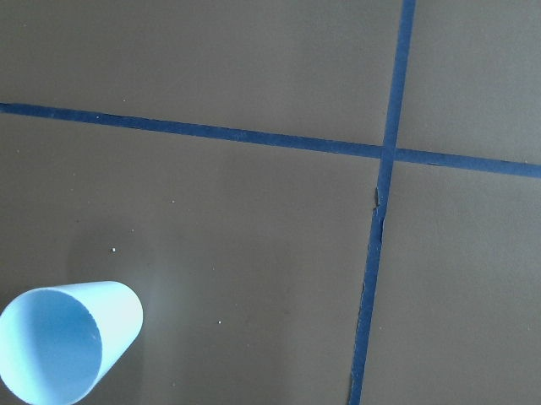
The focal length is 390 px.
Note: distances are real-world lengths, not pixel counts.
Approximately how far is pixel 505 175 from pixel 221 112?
0.754ft

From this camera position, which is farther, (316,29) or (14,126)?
(14,126)

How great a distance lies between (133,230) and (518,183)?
312 mm

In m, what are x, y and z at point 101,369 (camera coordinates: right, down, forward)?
(-0.109, 0.108, 0.250)

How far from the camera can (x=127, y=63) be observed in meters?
0.333

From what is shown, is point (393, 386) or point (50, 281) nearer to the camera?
point (393, 386)

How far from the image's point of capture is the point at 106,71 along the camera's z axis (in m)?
0.334

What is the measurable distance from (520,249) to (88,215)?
35.1cm

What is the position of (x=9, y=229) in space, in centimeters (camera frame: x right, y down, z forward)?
(-22.9, 2.4, 34.0)

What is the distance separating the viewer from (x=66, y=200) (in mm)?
336

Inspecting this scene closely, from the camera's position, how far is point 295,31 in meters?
0.320

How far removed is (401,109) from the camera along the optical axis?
0.311 m

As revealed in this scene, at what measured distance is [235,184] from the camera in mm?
323

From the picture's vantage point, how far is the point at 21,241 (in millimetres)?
339

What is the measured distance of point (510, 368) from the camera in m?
0.301

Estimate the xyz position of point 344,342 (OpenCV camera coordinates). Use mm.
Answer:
(58, 114, 313)

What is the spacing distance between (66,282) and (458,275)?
12.75 inches

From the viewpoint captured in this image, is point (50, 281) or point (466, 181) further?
point (50, 281)

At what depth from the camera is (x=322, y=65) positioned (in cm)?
31.7

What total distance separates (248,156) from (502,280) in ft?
0.729

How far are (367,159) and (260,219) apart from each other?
0.099 meters
